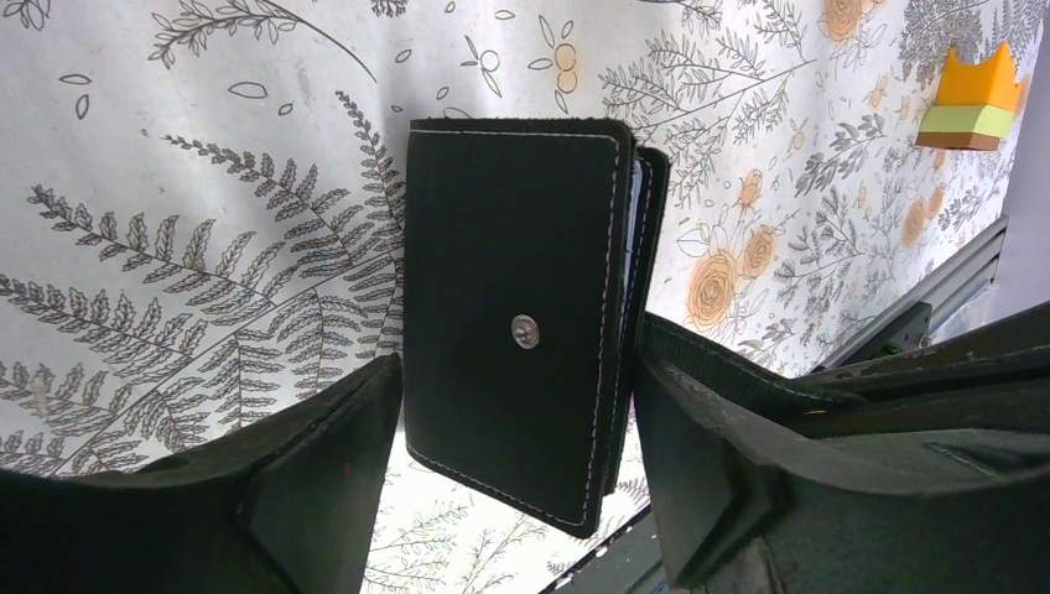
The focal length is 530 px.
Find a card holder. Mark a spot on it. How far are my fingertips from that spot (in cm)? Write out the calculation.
Where the fingertips would meet: pixel (519, 369), depth ≈ 14.9 cm
Card holder: pixel (534, 201), depth ≈ 12.5 cm
Forward = object depth - fingertip depth = 12.5 - 14.9 = -2.4 cm
Right of the fingertips ≈ 0.4 cm
Down from the fingertips ≈ -4.3 cm
Straight-line distance = √(forward² + right² + down²) = √((-2.4)² + 0.4² + (-4.3)²) = 4.9 cm
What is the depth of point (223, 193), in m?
0.136
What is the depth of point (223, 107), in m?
0.131
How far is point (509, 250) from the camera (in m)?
0.131
